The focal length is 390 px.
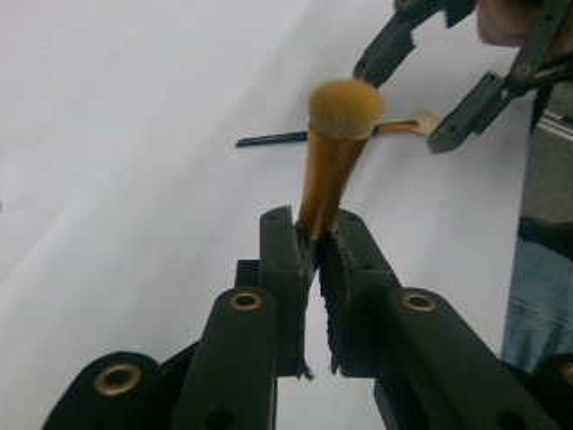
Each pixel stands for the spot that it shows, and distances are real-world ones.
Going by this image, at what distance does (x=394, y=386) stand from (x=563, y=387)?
2.5cm

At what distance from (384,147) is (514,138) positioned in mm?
117

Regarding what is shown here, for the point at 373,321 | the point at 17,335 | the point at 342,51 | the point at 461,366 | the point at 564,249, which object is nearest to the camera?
the point at 461,366

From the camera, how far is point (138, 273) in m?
0.227

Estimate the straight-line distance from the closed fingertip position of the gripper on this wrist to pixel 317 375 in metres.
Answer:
0.132

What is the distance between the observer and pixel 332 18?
1.184 feet

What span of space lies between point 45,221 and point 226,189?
11.3 centimetres

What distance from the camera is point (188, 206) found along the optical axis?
0.252m

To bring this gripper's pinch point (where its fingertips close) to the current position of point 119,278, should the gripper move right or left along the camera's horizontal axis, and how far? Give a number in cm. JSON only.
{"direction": "left", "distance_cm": 10.4}

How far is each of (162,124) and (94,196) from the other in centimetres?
7.1

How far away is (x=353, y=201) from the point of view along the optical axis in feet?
0.896

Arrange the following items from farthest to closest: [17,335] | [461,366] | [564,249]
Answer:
1. [564,249]
2. [17,335]
3. [461,366]

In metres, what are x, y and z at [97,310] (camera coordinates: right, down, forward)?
(-0.106, 0.054, 0.213)

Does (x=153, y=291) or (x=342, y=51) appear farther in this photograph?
(x=342, y=51)

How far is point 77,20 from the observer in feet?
1.029

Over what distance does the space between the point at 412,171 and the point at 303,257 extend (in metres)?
0.223

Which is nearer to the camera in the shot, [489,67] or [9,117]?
[9,117]

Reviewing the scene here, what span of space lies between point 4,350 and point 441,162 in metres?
0.307

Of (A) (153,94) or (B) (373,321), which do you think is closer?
(B) (373,321)

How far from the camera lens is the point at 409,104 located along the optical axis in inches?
12.80

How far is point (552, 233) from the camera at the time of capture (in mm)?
430

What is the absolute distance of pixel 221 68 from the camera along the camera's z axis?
0.312m

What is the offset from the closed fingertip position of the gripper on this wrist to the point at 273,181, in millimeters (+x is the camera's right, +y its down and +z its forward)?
(-16, -31, 156)

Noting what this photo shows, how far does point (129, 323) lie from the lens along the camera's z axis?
0.213 m

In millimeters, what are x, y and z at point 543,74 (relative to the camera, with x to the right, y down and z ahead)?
(115, -63, 177)

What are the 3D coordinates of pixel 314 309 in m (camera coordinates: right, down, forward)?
(0.017, 0.057, 0.237)

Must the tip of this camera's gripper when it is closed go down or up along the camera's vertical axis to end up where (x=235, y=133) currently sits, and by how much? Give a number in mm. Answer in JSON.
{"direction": "up", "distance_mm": 67}
